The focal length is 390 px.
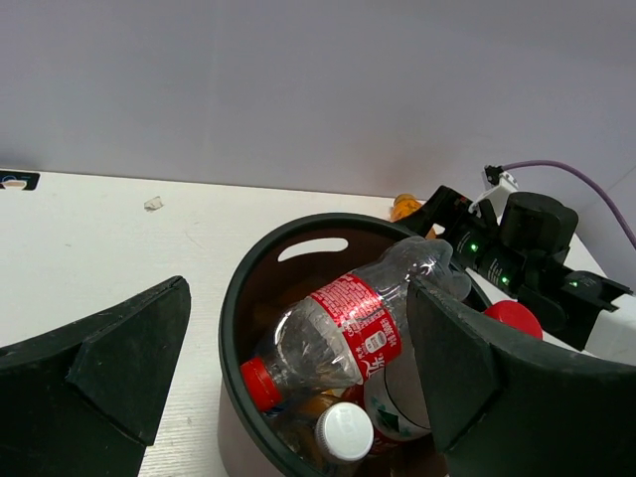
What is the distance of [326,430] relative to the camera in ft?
0.705

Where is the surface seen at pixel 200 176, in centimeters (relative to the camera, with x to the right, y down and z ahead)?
(-17.2, -10.2, 60.7)

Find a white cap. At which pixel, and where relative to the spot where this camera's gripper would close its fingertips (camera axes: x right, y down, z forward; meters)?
(344, 430), offset (0.024, 0.088, 0.067)

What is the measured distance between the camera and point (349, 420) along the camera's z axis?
22.1 cm

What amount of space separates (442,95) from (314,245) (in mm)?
382

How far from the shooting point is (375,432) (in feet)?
0.974

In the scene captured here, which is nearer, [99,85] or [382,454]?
[382,454]

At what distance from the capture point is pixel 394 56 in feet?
1.658

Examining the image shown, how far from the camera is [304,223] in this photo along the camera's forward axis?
0.925ft

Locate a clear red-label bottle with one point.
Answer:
[348, 323]

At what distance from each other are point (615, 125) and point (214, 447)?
2.624 feet

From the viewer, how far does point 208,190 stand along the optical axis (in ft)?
2.010

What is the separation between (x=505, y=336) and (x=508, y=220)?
397 millimetres

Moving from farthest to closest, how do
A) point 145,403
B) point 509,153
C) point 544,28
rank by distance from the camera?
point 509,153, point 544,28, point 145,403

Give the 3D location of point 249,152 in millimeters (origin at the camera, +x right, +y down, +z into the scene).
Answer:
(-91, -135, 589)

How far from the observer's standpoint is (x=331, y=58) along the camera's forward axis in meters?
0.494

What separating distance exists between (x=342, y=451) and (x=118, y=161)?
0.512 m

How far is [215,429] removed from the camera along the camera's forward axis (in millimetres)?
405

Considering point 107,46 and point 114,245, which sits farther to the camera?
point 114,245
